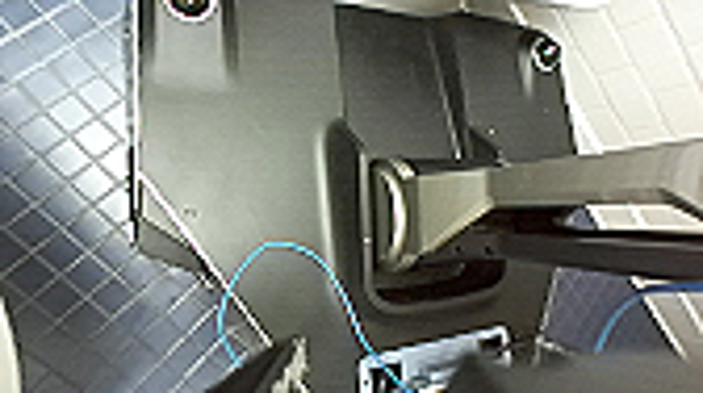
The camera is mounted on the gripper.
- How much distance separates the camera from pixel (248,294)? A rough figure will do. Use a full sentence.
- Pixel (248,294) sits 38 centimeters from the camera.
- Pixel (169,77) or pixel (454,248): which one is nearer the camera? Use a full sentence.
- Of pixel (169,77) and pixel (454,248), nearest the camera position is pixel (454,248).
- camera-to-pixel (77,144) minus camera-to-pixel (240,194)? A rough figure will do. Use a full sentence.
- The difference in camera distance, pixel (77,144) minus pixel (240,194), is 21 centimeters.
- Find the depth of pixel (583,22). A rough figure will do. Use a full sentence.
- The distance from the camera to pixel (583,22) is 79 centimeters.
- What's the straight distance from pixel (77,144) over to pixel (240,194)? A rough figure will do. Use a full sentence.
- The distance from pixel (77,144) to pixel (240,194) is 40 centimeters.
- Check: pixel (152,31) nearer than 18 centimeters to camera?
- No.
- What is the Euclidean distance between pixel (454,248) and pixel (169,77)? A rough figure will do. Use a full sentence.
- From pixel (454,248) to pixel (169,77) it is 33 centimeters.
